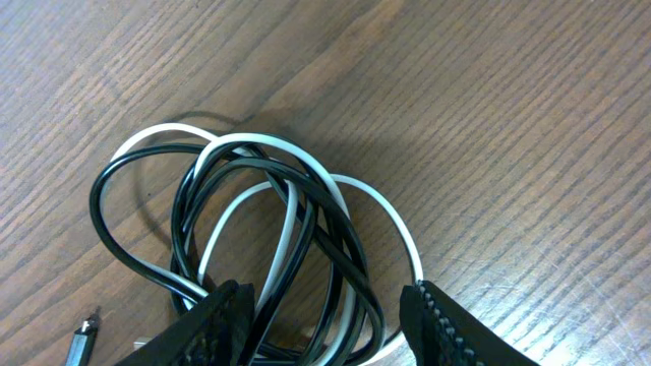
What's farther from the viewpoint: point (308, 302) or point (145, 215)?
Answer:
point (145, 215)
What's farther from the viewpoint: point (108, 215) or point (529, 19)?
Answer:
point (108, 215)
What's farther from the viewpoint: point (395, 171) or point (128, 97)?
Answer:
point (128, 97)
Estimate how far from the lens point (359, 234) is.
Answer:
0.145 m
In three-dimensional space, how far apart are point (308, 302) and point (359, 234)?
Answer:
0.037 m
